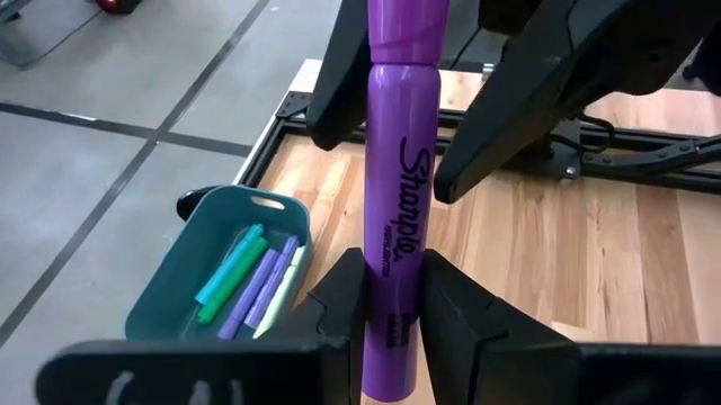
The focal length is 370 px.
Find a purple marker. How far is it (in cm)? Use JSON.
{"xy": [407, 21], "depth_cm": 7.1}
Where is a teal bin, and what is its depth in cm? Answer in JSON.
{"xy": [237, 207], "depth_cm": 47.2}
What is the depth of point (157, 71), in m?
2.298
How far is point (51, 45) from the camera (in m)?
2.668
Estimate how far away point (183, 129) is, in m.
1.948
